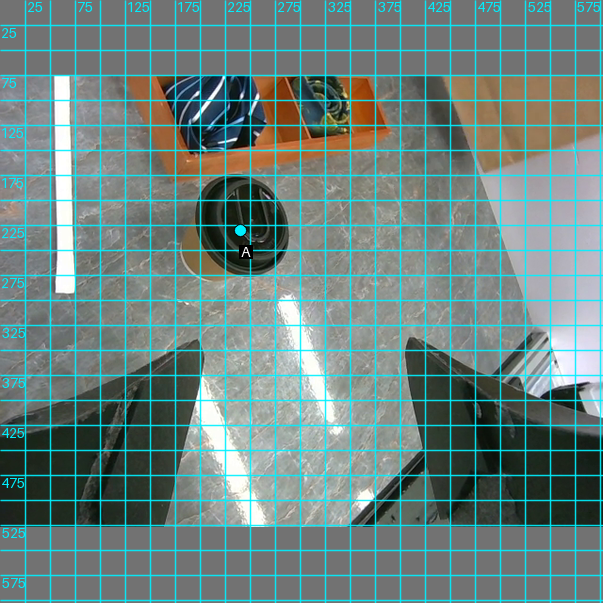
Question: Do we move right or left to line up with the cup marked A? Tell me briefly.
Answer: My answer: left.

